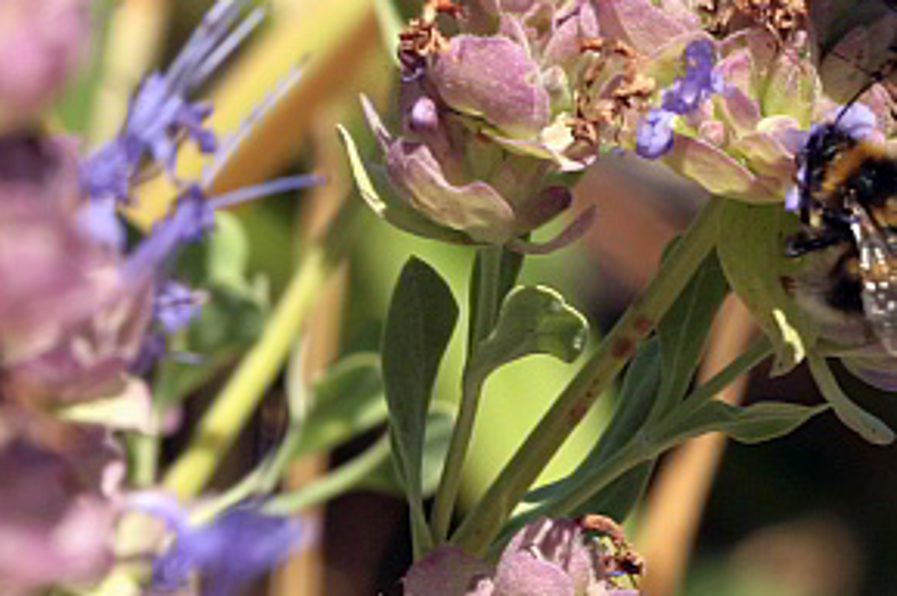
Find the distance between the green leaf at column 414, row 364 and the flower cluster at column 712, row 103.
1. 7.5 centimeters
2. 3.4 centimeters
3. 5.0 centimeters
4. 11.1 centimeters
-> 2.
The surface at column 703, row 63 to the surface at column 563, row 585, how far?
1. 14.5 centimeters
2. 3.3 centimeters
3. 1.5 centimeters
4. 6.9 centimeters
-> 2.
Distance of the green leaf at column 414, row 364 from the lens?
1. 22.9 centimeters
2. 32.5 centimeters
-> 1.
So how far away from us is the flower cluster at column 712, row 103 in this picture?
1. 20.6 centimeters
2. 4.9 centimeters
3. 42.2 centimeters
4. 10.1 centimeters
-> 1.
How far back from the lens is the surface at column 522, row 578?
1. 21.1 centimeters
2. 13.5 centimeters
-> 1.
